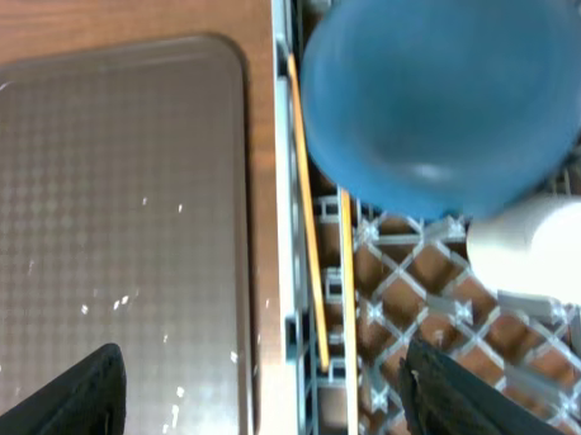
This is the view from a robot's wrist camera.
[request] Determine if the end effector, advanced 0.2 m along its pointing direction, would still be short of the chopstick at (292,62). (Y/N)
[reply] Y
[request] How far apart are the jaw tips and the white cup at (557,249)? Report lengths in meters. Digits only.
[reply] 0.217
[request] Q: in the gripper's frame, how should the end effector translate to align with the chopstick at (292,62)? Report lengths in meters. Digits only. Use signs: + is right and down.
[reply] (0.024, -0.056)
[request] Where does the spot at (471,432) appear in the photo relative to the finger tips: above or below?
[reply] below
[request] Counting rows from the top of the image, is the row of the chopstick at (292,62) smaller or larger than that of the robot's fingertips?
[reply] smaller
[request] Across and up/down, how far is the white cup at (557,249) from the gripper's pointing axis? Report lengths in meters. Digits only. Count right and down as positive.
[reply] (0.168, 0.036)
